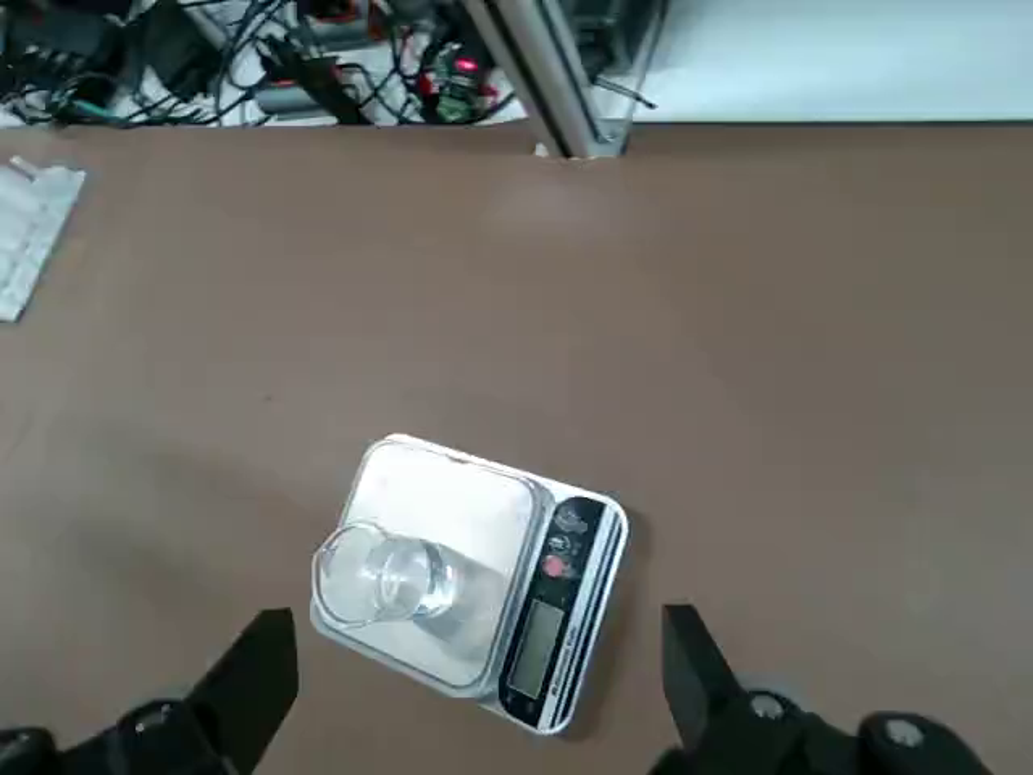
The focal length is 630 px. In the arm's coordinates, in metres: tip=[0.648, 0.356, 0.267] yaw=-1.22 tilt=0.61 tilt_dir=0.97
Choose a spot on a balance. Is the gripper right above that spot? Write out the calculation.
Balance: pixel (551, 622)
Spot straight below the gripper: (671, 620)
Gap right in the picture ~ -0.069 m
Gap up in the picture ~ 0.001 m
Picture right, in the arm's axes = (cos(yaw), sin(yaw)) = (cos(-1.22), sin(-1.22)) = (0.344, -0.939)
Picture up, in the arm's axes = (-sin(yaw), cos(yaw)) = (0.939, 0.344)
Move = gap right * picture right + gap up * picture up = -0.069 * (0.344, -0.939) + 0.001 * (0.939, 0.344) = (-0.023, 0.065) m
Target = tip + move = (0.648, 0.356) + (-0.023, 0.065) = (0.625, 0.421) m
Length of the move = sqrt((-0.023)**2 + 0.065**2) = 0.069 m
Lined up (within 0.02 m)? 0.069 >= 0.02, so no
